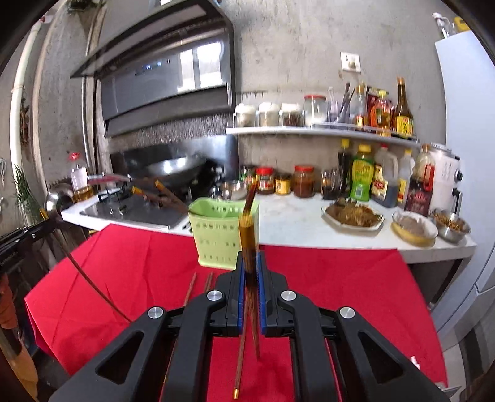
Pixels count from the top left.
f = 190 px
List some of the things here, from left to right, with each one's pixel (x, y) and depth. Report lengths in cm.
black gas stove: [121, 205], 78.4 cm
metal wok: [179, 172], 63.6 cm
green plastic basket: [216, 235], 38.0 cm
stainless steel bowl: [235, 190], 78.2 cm
glass jar: [245, 115], 67.8 cm
glass jar: [247, 173], 82.4 cm
glass jar: [265, 175], 80.0 cm
glass jar: [268, 112], 65.2 cm
glass jar: [282, 186], 80.8 cm
glass jar: [291, 114], 63.9 cm
glass jar: [303, 179], 75.1 cm
glass jar: [315, 107], 60.7 cm
plate of brown food: [348, 213], 56.3 cm
green plastic bottle: [363, 167], 67.7 cm

